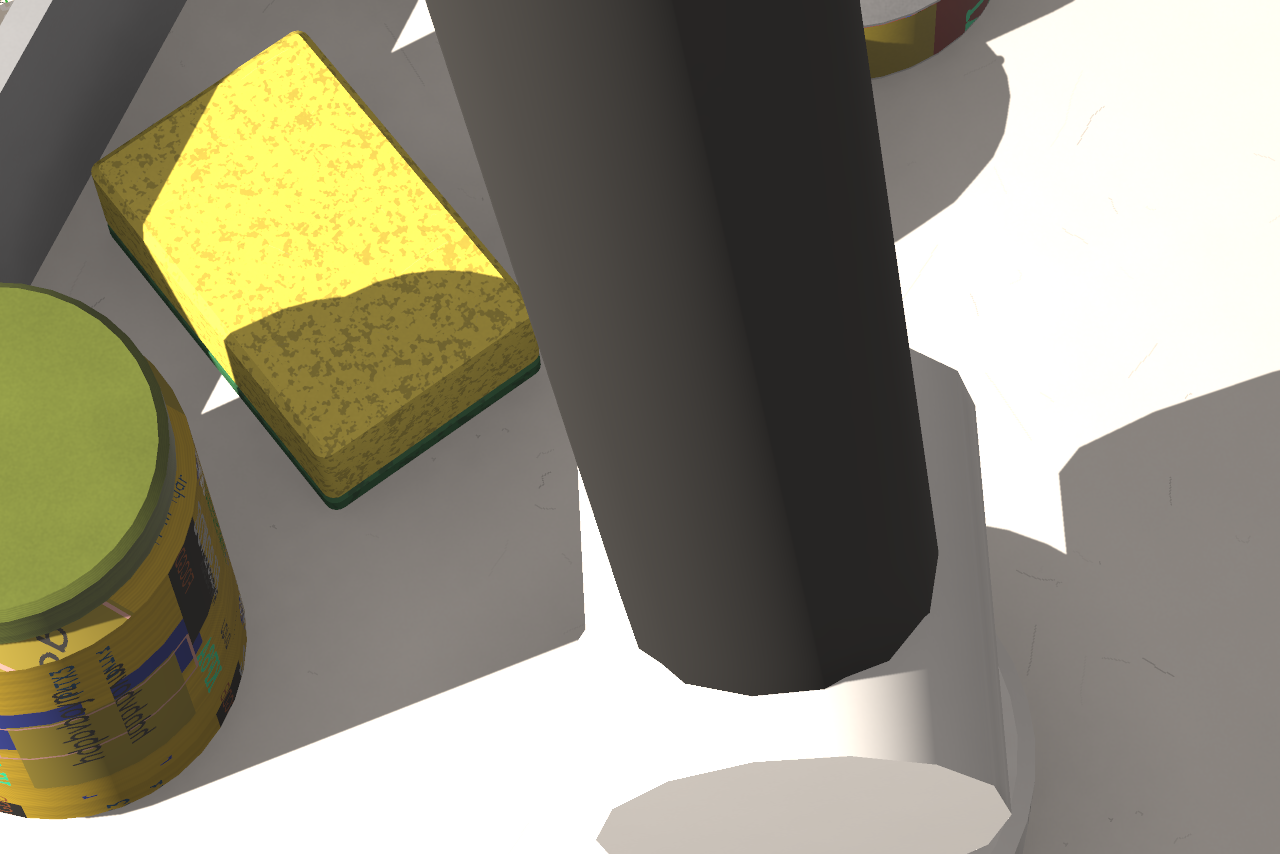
Give me the depth of the sponge @ column 318, row 268. About 98.8cm
From this vantage point, how far off is point column 554, row 765? About 93.8cm
Point column 535, row 360 further away than point column 840, row 402? (Y/N) Y
In three-dimensional space, how far apart are point column 554, row 765 and the sponge @ column 318, row 268? About 13.1cm
